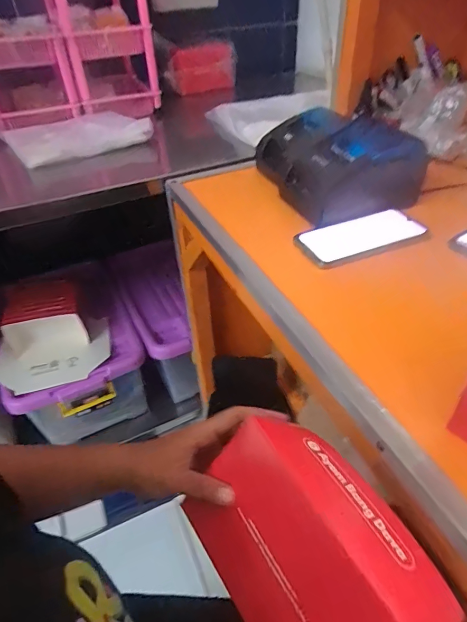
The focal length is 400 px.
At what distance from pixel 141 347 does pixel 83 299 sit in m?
0.29

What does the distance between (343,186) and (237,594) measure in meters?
0.49

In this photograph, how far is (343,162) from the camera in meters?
0.56

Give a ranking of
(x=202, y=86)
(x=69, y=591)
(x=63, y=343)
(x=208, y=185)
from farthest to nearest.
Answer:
(x=202, y=86), (x=63, y=343), (x=208, y=185), (x=69, y=591)

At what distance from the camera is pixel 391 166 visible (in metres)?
0.55

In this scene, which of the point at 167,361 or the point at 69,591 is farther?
the point at 167,361

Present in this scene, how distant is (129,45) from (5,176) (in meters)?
0.47

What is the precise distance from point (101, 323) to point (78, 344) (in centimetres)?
23.3

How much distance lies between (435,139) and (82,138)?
690 millimetres

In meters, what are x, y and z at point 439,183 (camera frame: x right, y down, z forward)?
(0.340, -0.211, 0.659)

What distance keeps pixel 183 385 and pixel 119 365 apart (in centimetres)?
17.9

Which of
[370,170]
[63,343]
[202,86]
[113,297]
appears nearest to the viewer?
[370,170]

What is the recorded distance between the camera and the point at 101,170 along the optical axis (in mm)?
824

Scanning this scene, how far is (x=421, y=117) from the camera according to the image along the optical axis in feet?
2.54

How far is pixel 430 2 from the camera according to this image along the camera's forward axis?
2.387 ft

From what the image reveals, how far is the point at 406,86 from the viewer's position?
0.79 meters

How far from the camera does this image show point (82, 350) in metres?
1.03

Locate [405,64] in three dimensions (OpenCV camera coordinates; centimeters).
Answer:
(34.2, -49.1, 79.4)

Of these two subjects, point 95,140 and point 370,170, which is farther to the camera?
point 95,140

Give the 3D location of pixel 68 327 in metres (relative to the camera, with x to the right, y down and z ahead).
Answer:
(-0.416, 0.042, 1.005)

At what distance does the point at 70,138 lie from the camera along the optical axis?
0.79m

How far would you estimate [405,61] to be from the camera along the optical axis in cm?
79.0

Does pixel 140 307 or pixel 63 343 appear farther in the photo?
pixel 140 307
